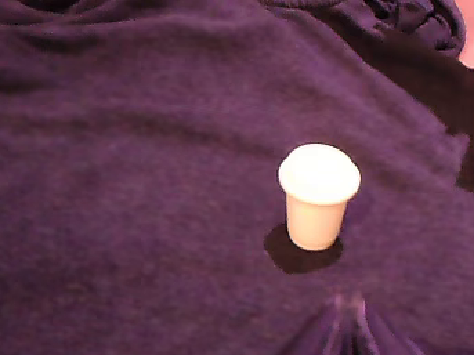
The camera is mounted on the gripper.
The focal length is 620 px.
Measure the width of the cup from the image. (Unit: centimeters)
3.2cm
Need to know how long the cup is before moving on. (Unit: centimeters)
4.8cm
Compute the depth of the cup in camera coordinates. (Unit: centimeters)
27.9cm
